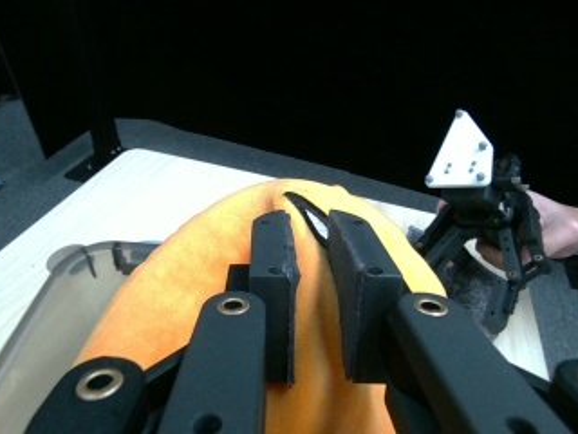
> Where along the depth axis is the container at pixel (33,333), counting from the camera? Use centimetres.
23.5 cm
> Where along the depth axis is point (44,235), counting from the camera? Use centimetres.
47.3 cm
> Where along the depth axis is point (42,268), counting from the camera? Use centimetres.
43.3 cm
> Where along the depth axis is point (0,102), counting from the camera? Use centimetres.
222.3 cm
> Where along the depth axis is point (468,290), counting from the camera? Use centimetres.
40.1 cm
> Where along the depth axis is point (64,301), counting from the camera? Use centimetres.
26.9 cm
